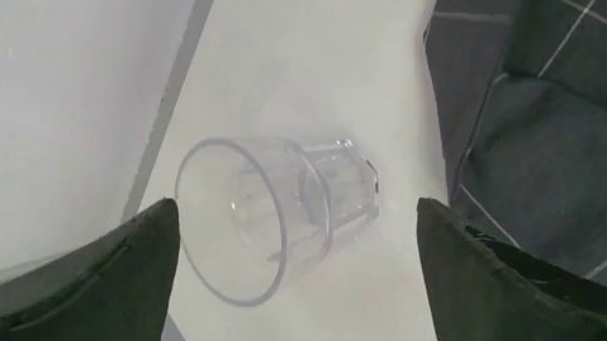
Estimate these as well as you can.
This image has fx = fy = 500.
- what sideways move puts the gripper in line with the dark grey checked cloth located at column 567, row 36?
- Right: 114mm
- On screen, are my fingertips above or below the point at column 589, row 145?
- Below
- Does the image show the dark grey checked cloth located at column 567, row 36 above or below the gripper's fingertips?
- Above
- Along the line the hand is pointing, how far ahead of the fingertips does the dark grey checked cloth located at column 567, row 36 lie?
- 88mm
